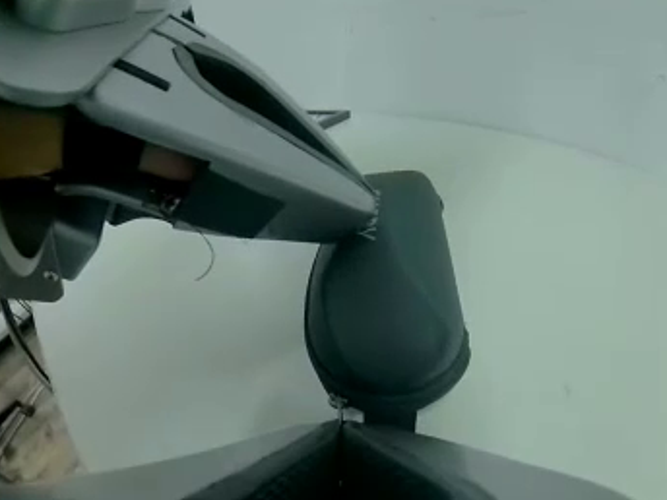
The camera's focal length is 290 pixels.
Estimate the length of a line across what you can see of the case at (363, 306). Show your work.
Physical size ~ 6.3 cm
Edges: (304, 318), (456, 288)
Size in the image = sqrt((456 - 304)**2 + (318 - 288)**2) = 155 px
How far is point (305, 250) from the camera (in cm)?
22.3
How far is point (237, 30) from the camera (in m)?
0.56
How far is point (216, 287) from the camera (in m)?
0.20
